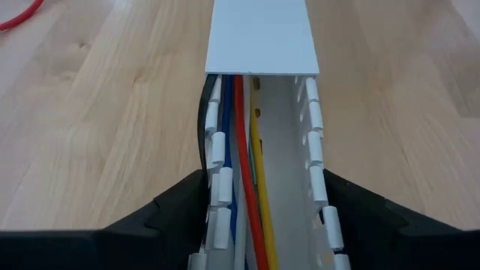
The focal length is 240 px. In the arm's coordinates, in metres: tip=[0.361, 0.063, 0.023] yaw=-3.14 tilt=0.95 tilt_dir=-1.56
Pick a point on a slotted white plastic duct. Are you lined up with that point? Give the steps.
Slotted white plastic duct: at (262, 97)
Where the gripper would land if lowered vertically: (263, 187)
Offset right in the picture ≈ 0.003 m
Offset up in the picture ≈ 0.067 m
Picture right, in the arm's axes = (cos(yaw), sin(yaw)) = (cos(-3.14), sin(-3.14)) = (-1.000, -0.002)
Picture up, in the arm's axes = (-sin(yaw), cos(yaw)) = (0.002, -1.000)
Move = offset right × picture right + offset up × picture up = 0.003 × (-1.000, -0.002) + 0.067 × (0.002, -1.000) = (-0.003, -0.067) m
Target = tip + move = (0.361, 0.063) + (-0.003, -0.067) = (0.358, -0.004) m
Distance to move = √((-0.003)² + (-0.067)²) = 0.067 m
Lined up (within 0.02 m)? 0.067 ≥ 0.02, so no
